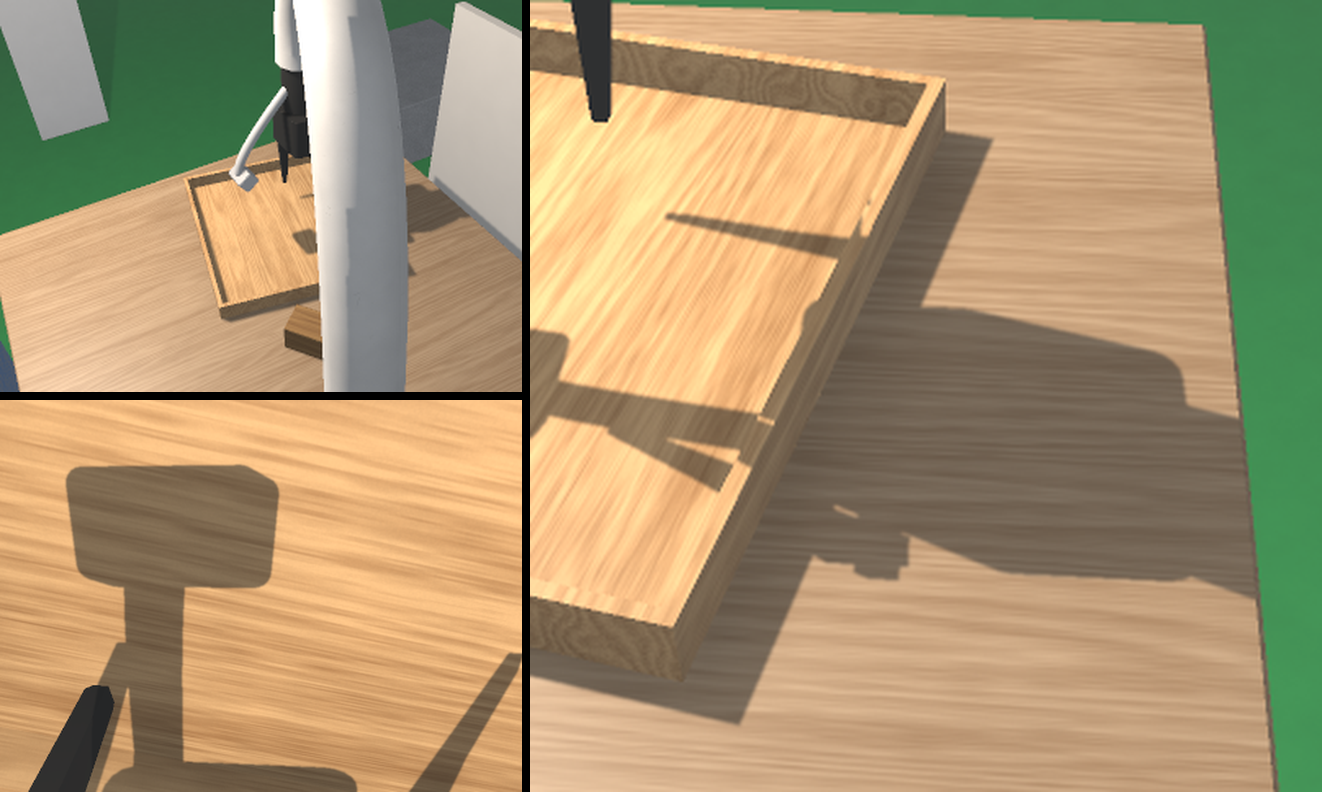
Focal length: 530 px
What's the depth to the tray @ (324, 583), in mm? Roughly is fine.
~148 mm

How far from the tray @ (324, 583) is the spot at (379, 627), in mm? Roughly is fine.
~22 mm

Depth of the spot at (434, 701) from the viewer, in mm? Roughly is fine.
~170 mm

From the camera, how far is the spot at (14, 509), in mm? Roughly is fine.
~151 mm

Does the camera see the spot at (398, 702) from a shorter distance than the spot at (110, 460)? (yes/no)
no

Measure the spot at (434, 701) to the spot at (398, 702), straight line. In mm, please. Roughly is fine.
~11 mm

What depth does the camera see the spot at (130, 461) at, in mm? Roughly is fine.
~136 mm

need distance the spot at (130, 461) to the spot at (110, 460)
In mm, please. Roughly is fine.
~5 mm

